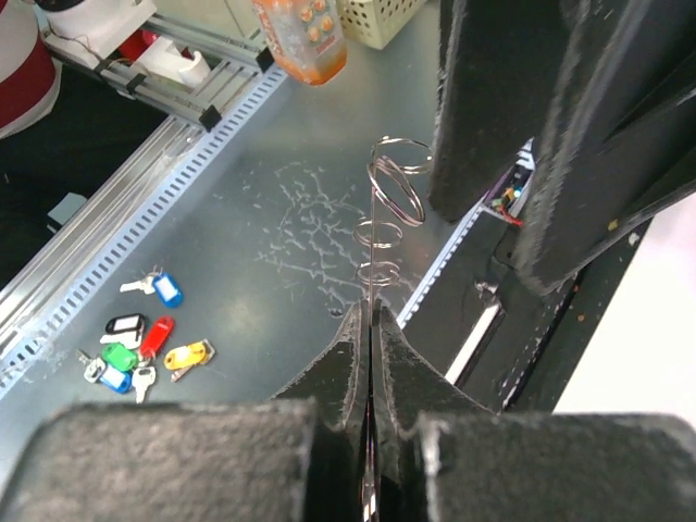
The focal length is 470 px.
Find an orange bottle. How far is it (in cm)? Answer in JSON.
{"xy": [302, 29], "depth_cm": 55.5}
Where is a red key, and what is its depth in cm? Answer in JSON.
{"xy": [162, 328], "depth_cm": 51.3}
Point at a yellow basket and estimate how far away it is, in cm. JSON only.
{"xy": [367, 24], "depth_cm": 61.4}
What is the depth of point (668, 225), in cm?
46.1
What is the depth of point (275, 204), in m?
0.563
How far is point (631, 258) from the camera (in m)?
0.455
